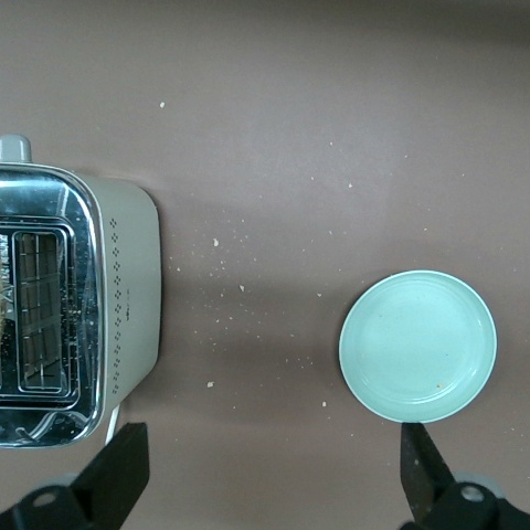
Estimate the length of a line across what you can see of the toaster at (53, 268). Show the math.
Physical size ≈ 24.1 cm
Opposite edges: (53, 167), (53, 445)
Size in pixels = 445 - 167 = 278 px
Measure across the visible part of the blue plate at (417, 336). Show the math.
Physical size ≈ 20.0 cm
Opposite edges: (339, 346), (496, 346)
Size in pixels = 496 - 339 = 157 px
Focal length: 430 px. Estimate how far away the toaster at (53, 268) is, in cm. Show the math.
Distance from the camera = focal length · physical size / size in pixels = 430 · 24.1 / 278 = 37.3 cm
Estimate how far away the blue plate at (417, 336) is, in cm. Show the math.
Distance from the camera = focal length · physical size / size in pixels = 430 · 20.0 / 157 = 54.8 cm
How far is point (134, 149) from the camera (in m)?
0.52
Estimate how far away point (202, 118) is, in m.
0.52
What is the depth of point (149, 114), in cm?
51.4
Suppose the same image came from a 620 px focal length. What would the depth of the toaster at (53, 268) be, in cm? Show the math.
Distance from the camera = focal length · physical size / size in pixels = 620 · 24.1 / 278 = 53.7 cm
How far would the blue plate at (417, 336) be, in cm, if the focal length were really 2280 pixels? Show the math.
Distance from the camera = focal length · physical size / size in pixels = 2280 · 20.0 / 157 = 290.4 cm
